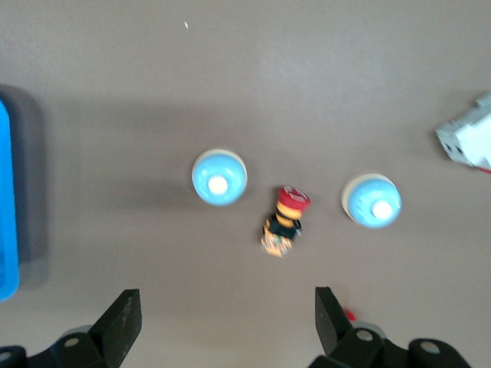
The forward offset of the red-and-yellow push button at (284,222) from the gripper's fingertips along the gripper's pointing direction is eighteen centimetres.
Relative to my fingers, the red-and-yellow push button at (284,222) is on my right.
